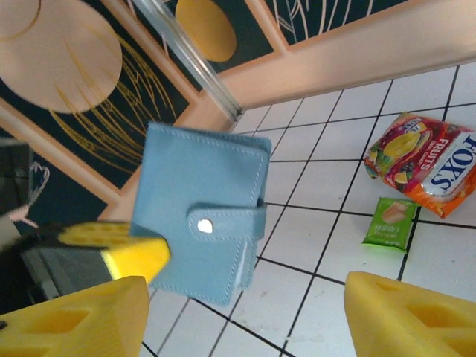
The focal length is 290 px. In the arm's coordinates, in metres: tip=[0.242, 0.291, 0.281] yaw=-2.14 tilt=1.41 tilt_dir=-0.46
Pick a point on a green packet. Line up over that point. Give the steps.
Green packet: at (390, 222)
Where the gripper would land: below the image
Offset right in the image ≈ 0.052 m
Offset up in the image ≈ 0.196 m
Image right, in the arm's axes = (cos(yaw), sin(yaw)) = (cos(-2.14), sin(-2.14)) = (-0.539, -0.842)
Image up, in the arm's axes = (-sin(yaw), cos(yaw)) = (0.842, -0.539)
Move = offset right × image right + offset up × image up = 0.052 × (-0.539, -0.842) + 0.196 × (0.842, -0.539) = (0.137, -0.149) m
Target = tip + move = (0.242, 0.291) + (0.137, -0.149) = (0.379, 0.142) m
Distance to move = √(0.137² + (-0.149)²) = 0.202 m
Lined up before the move (within 0.02 m)? 0.202 ≥ 0.02, so no
